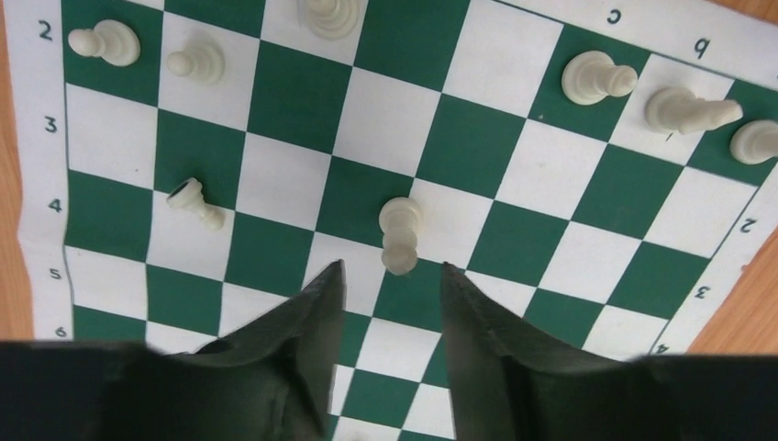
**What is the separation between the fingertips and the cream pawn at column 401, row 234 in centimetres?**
1.5 centimetres

